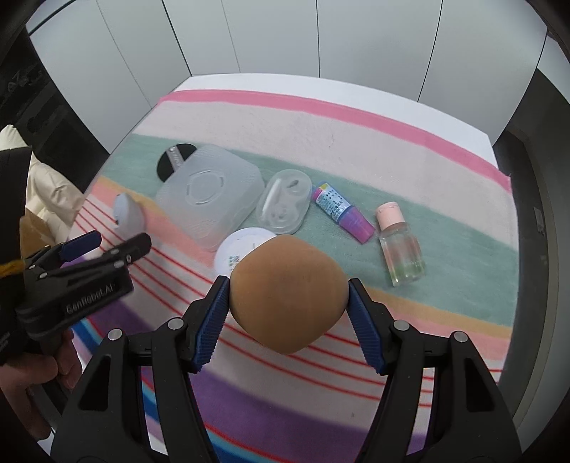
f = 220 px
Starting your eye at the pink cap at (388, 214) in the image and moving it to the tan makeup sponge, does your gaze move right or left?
Left.

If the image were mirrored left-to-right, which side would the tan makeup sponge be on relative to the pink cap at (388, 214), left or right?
Right.

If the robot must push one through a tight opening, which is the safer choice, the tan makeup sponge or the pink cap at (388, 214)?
The pink cap.

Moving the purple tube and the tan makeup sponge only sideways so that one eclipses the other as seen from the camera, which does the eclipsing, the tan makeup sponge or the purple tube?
The tan makeup sponge.

